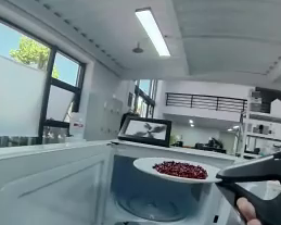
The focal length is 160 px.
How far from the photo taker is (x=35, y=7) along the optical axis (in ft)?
6.831

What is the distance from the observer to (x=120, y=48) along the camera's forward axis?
3643mm

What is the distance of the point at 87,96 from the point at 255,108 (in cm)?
369.6

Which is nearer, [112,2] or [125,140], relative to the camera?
[125,140]

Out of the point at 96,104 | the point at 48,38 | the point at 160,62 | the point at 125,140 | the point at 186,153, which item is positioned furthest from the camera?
the point at 160,62

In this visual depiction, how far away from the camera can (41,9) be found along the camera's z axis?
7.196 ft

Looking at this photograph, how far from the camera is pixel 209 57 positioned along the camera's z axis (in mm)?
3446

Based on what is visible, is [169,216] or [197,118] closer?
[169,216]

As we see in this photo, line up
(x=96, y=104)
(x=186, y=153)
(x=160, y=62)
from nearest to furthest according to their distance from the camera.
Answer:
(x=186, y=153) < (x=96, y=104) < (x=160, y=62)

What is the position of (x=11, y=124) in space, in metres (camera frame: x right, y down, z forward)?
(-2.070, 0.118, 2.189)

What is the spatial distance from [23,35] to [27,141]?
1.842 m

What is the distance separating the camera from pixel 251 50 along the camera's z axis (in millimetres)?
2838

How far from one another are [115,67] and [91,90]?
113.8cm

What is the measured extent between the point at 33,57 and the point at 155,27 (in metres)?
2.085

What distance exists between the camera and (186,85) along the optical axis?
17.944ft

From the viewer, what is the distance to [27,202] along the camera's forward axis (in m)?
0.124

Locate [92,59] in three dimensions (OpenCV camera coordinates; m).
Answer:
(-1.064, -1.236, 3.637)

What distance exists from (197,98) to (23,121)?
485.0 cm

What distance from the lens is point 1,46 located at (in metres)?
1.966

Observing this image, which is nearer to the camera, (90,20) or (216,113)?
(90,20)

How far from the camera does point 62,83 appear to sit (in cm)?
319.6

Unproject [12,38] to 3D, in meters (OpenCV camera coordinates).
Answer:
(-1.971, -1.261, 2.117)

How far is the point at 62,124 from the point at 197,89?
165.88 inches
